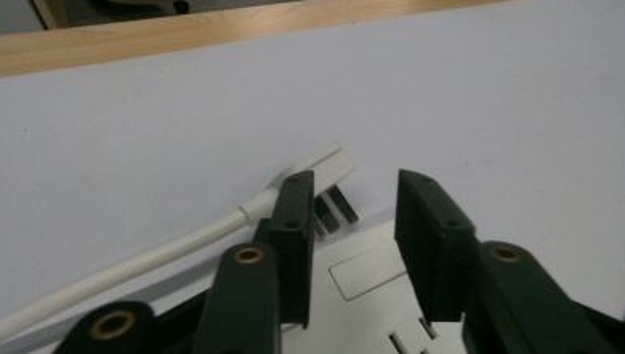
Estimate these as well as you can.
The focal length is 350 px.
**Question:** What distance is there between the power strip located at [382, 306] and the surface at [454, 140]? In m, please. Round it. Reply in plain English.
**Answer:** Somewhere around 0.14 meters.

**Question:** How much distance separates the camera from the surface at [584, 8]? In m, please. Round it. Reply in plain English.
**Answer:** About 0.40 meters from the camera.

**Question:** How far away does the power strip located at [382, 306] sit from the point where this was shot? In m, please. Round it. Reply in plain English.
**Answer:** Roughly 0.12 meters.

